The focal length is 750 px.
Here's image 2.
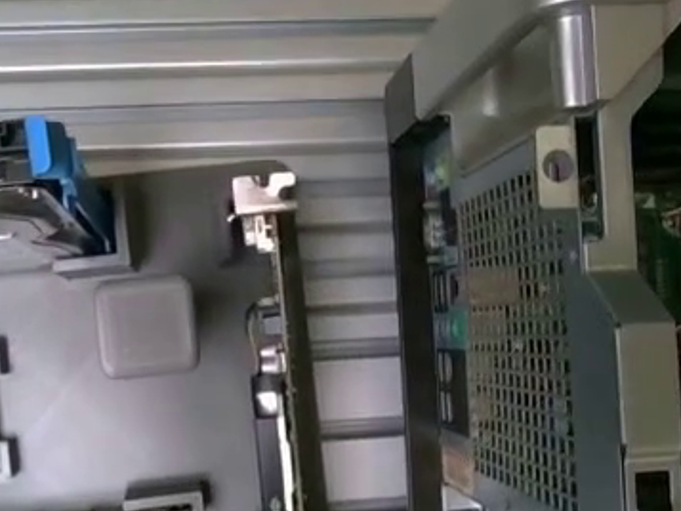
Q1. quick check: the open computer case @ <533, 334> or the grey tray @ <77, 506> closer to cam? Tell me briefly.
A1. The open computer case is nearer.

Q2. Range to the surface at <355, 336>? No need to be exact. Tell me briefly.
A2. Around 37 cm.

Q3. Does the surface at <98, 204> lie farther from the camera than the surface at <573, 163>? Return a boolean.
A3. true

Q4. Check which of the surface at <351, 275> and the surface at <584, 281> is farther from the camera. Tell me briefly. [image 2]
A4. It would be the surface at <351, 275>.

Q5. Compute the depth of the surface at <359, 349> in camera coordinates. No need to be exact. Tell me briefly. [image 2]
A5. About 37 cm.

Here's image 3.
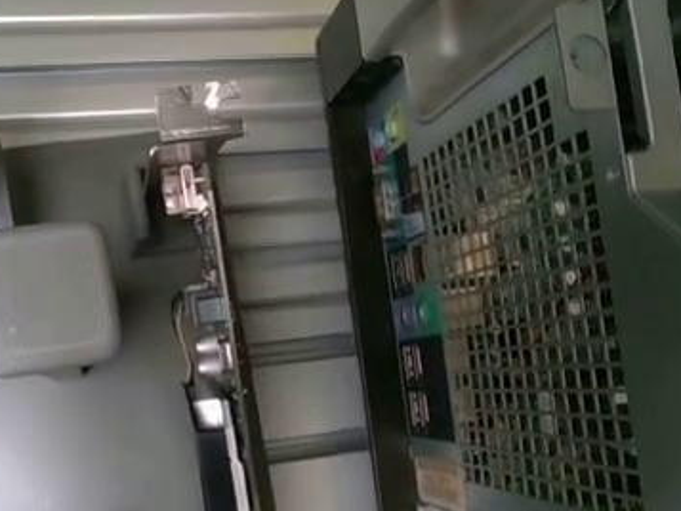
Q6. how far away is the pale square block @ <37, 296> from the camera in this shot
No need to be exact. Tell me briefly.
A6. Maybe 14 cm.

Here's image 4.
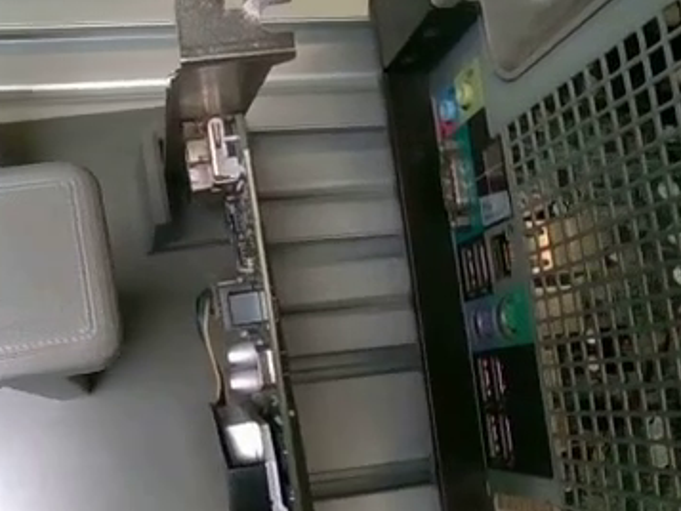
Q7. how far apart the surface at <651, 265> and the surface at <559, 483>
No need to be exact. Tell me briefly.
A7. Approximately 7 cm.

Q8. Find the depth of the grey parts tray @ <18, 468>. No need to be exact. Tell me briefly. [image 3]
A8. It's roughly 26 cm from the lens.

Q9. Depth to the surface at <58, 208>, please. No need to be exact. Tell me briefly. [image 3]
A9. 28 cm.

